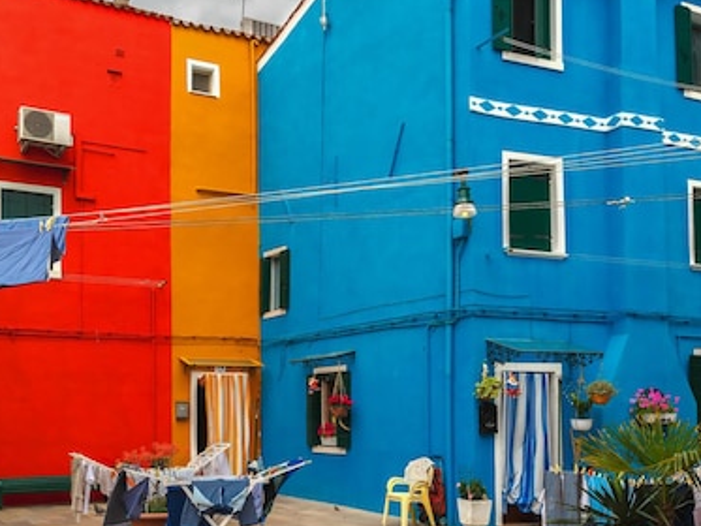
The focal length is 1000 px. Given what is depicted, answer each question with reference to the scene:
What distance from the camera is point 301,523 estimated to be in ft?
42.9

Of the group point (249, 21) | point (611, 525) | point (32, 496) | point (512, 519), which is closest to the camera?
point (611, 525)

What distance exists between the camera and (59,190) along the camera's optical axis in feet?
52.9

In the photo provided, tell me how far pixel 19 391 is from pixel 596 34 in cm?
1012

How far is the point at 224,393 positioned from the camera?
17.1 meters

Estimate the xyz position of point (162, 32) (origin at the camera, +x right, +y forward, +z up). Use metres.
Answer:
(-3.32, 17.51, 4.06)

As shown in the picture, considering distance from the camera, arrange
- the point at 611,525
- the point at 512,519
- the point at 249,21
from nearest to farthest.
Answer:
the point at 611,525 → the point at 512,519 → the point at 249,21

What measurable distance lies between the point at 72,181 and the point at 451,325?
7.11m

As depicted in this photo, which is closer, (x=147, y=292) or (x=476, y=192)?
(x=476, y=192)

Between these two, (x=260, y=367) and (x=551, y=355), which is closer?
(x=551, y=355)

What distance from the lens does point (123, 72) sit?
1695 centimetres

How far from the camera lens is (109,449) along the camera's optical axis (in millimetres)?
16076

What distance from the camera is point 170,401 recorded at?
54.9 ft

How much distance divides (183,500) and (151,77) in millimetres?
9709

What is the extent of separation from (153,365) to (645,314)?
311 inches

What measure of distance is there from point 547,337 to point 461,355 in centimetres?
130

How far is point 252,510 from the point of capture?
31.7ft

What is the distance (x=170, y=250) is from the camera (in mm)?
17139

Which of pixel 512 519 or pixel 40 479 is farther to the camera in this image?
pixel 40 479

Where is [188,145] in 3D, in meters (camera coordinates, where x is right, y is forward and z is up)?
(-2.85, 17.56, 2.07)

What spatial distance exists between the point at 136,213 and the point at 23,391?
346 cm

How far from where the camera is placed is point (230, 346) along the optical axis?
17.6 metres

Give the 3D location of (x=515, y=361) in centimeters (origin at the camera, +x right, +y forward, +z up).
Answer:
(209, 1288, -125)
